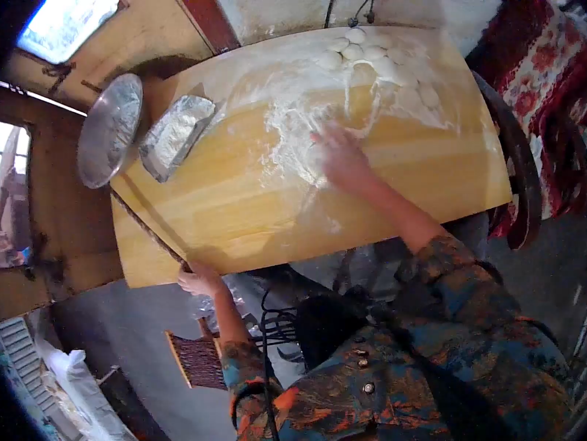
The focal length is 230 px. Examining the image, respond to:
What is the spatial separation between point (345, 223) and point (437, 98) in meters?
0.419

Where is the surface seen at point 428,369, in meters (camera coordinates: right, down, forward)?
(0.135, 0.155, 0.164)

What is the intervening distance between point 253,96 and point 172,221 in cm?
36.8

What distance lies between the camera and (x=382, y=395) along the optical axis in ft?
0.555

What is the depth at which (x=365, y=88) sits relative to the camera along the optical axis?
0.460 m

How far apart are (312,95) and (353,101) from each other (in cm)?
9.7

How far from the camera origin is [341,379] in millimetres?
210

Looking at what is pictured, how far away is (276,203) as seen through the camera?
0.484 m

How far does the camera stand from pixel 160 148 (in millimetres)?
487

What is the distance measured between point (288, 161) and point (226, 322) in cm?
36.5

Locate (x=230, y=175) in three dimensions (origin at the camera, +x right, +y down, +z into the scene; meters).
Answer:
(-0.143, -0.100, 0.491)

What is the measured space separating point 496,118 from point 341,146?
530mm

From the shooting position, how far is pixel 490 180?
0.426 m

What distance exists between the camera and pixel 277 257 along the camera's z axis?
18.77 inches

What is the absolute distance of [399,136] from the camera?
45.9 centimetres

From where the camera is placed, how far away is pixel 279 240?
0.475 metres

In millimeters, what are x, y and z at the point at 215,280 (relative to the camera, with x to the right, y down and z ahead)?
(-172, 132, 467)
